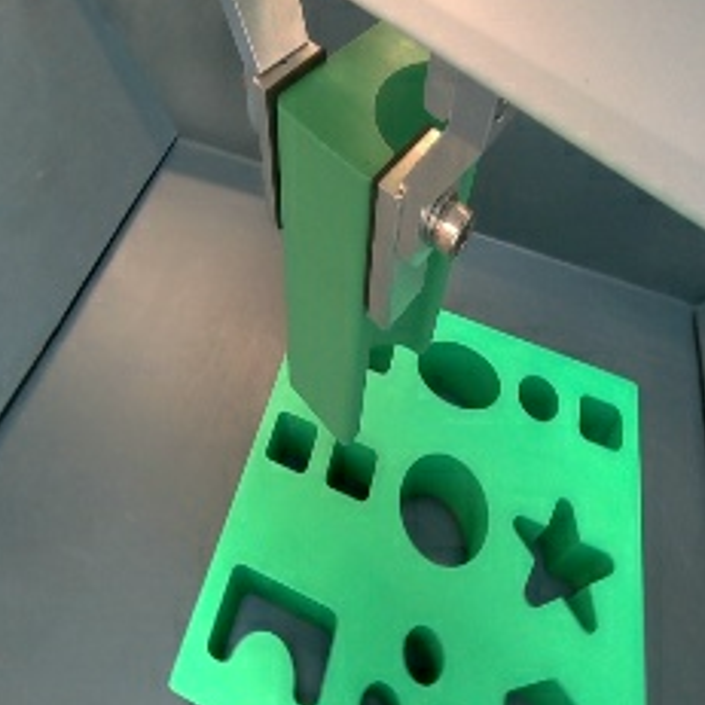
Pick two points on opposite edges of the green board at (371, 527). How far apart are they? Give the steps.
Physical size ~ 24.2 cm
Opposite edges: (224, 527), (639, 527)
Apparent size = 639 - 224 = 415 px
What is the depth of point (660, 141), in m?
0.06
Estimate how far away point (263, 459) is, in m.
0.29
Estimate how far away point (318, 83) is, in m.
0.12
